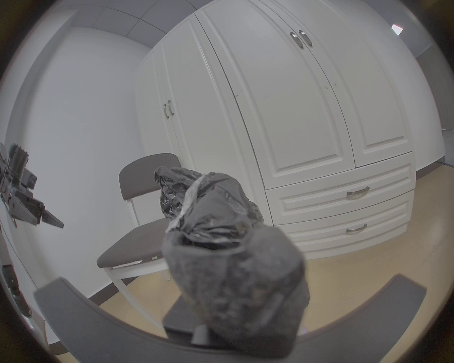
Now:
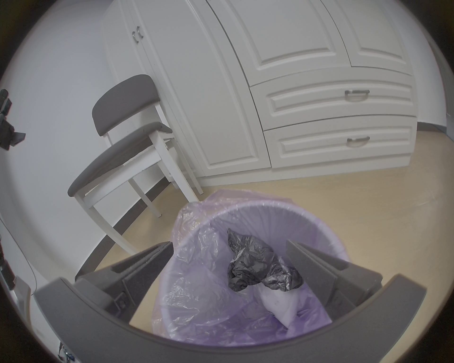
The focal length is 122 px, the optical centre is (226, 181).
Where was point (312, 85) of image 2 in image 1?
[319, 190]
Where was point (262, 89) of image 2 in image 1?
[276, 193]
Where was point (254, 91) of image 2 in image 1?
[269, 193]
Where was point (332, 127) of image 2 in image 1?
[334, 222]
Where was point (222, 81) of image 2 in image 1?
[242, 181]
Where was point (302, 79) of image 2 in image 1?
[311, 186]
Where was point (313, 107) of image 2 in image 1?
[318, 208]
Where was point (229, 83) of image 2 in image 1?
[248, 183]
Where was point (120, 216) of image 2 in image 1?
hidden
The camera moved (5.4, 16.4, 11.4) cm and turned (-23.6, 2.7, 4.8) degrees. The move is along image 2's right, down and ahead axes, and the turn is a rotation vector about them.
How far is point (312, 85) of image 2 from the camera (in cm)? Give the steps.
Match in image 1: (319, 190)
Lens distortion: too large to triangulate
Depth by eye ~ 30.1 cm
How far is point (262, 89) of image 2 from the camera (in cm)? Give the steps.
Match in image 1: (276, 193)
Lens distortion: too large to triangulate
Depth by eye ~ 37.8 cm
